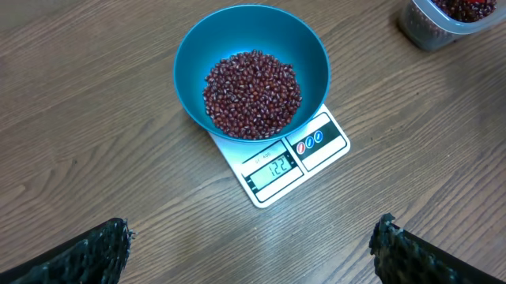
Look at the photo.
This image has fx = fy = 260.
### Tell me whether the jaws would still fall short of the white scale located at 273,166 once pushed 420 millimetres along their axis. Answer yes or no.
No

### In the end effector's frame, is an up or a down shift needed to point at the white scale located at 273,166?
Down

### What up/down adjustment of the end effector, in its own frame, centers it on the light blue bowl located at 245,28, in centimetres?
Up by 6 centimetres

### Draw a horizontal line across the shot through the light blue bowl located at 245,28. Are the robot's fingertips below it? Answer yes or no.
Yes

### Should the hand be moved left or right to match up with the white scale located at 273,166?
Right

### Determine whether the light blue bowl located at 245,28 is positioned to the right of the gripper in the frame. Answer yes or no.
No

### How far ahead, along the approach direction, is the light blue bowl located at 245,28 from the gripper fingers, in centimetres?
28 centimetres

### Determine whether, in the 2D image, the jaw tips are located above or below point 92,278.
Above

